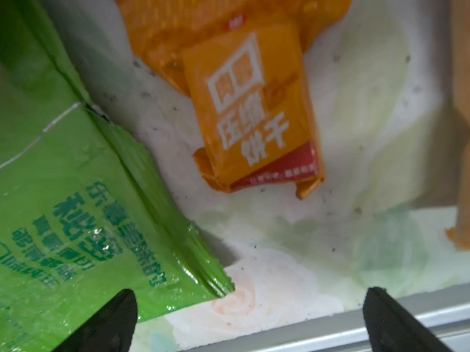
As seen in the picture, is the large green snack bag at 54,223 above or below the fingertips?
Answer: Above
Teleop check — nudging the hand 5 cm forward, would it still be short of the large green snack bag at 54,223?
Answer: No
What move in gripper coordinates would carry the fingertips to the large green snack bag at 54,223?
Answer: 3.4 in left, 0.8 in up and 0.9 in forward
